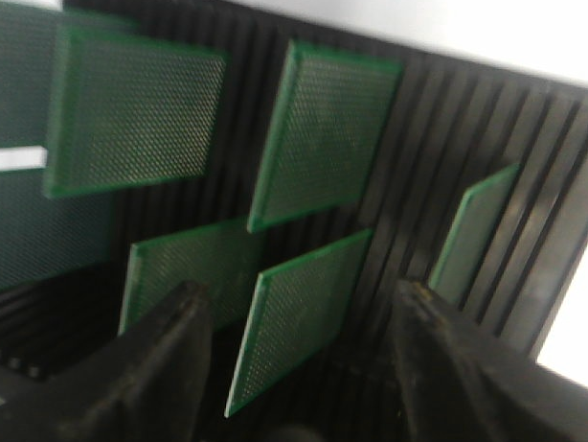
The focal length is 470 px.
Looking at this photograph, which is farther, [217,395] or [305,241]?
[305,241]

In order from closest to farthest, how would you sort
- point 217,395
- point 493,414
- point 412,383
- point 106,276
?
point 493,414
point 412,383
point 217,395
point 106,276

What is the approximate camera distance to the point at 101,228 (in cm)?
25.0

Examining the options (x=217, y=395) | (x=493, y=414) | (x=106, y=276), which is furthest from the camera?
(x=106, y=276)

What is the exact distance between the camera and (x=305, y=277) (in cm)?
18.4

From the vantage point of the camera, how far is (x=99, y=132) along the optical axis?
0.572 ft

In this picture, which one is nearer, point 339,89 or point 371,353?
point 339,89

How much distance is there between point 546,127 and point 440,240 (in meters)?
0.063

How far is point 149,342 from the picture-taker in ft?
0.285

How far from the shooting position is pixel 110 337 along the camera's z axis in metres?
0.221

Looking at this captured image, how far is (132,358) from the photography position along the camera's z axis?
8.2 centimetres

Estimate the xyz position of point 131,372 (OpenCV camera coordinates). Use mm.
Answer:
(-26, 24, 77)

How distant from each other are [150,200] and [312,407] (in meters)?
0.133

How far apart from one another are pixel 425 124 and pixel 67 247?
0.595 feet

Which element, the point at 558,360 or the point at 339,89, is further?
the point at 558,360

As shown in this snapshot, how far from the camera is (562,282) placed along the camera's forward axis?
200 millimetres

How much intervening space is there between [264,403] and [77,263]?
0.394 feet

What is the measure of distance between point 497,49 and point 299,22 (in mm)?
92

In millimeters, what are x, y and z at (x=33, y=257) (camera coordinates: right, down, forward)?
(-122, 17, 224)

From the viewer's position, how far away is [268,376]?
0.192 m

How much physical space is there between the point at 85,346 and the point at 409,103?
0.175 metres

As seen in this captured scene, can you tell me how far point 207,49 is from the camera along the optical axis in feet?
0.670

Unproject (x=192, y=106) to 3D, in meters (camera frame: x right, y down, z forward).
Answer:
(-0.045, -0.051, 0.207)
